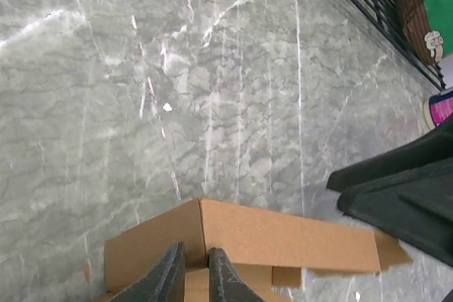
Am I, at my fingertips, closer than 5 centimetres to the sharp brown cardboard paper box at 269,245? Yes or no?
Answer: Yes
